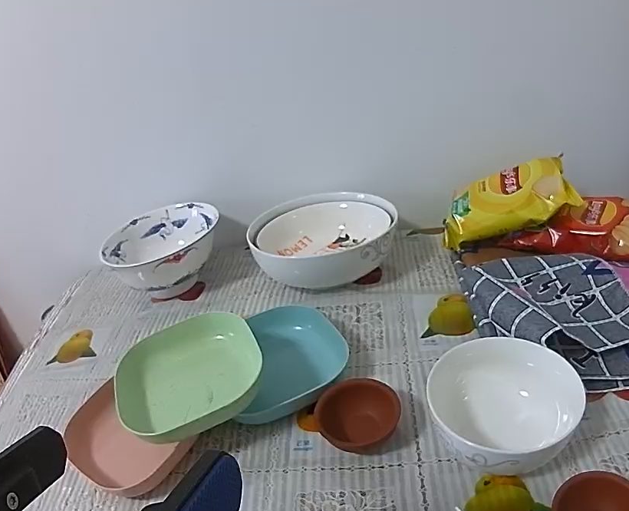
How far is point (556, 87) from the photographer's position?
605 millimetres

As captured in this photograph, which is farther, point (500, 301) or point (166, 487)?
point (500, 301)

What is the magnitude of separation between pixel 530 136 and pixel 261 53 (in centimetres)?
41.2

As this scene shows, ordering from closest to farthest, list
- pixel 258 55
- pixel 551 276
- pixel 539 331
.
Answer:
pixel 539 331
pixel 551 276
pixel 258 55

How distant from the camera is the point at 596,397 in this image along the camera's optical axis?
357 mm

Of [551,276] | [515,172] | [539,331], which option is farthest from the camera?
[515,172]

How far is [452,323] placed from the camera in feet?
1.605

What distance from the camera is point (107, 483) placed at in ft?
1.222

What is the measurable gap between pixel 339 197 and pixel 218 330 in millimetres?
302

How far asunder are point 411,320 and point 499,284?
108 millimetres

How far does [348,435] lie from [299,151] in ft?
1.435

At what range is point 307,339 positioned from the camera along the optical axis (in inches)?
19.52

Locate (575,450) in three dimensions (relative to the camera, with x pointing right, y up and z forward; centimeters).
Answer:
(20.7, -15.8, 31.6)

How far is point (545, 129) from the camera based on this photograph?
635 mm

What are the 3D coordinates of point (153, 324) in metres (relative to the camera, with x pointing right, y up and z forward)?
(-0.214, -0.082, 0.589)

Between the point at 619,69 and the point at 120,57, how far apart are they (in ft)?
2.467

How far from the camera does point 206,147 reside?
694 mm

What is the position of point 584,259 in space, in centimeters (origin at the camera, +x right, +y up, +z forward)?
(30.2, 0.1, 47.1)

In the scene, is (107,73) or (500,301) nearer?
(500,301)

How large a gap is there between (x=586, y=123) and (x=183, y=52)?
61.1cm

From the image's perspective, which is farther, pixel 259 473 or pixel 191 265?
pixel 191 265

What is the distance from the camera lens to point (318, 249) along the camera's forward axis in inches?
26.14

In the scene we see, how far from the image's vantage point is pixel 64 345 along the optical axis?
0.583m
